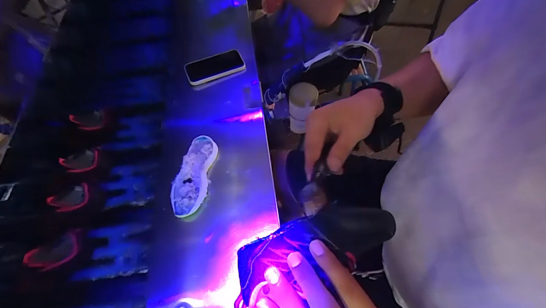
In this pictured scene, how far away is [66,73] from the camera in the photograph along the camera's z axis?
2.485ft

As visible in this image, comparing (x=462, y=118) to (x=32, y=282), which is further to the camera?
(x=32, y=282)

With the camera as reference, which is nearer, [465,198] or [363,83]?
[465,198]

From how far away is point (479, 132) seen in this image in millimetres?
276

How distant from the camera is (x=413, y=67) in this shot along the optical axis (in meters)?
0.393

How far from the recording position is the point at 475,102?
11.33 inches

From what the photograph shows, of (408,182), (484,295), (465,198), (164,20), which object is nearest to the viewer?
(484,295)

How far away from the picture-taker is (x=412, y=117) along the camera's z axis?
42.8 cm

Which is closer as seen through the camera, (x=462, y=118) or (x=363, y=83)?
(x=462, y=118)

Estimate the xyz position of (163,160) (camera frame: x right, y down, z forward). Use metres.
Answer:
(-0.257, 0.015, 0.584)

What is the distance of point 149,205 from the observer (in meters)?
0.543

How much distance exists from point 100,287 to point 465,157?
2.071ft

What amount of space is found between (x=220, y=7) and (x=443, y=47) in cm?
76.3

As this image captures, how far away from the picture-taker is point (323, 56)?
0.471m

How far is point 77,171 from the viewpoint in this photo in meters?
0.517

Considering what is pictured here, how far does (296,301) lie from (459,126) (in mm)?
276

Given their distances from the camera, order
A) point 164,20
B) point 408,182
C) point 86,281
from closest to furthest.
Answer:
point 408,182 < point 86,281 < point 164,20

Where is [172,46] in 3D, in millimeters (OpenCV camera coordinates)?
(-343, -365, 843)

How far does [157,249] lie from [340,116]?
44.7cm

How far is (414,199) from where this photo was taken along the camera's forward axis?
1.199 ft

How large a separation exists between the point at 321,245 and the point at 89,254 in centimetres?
50.7

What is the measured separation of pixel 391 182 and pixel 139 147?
56.7 centimetres

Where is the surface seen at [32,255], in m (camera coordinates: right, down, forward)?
(-0.410, 0.173, 0.423)
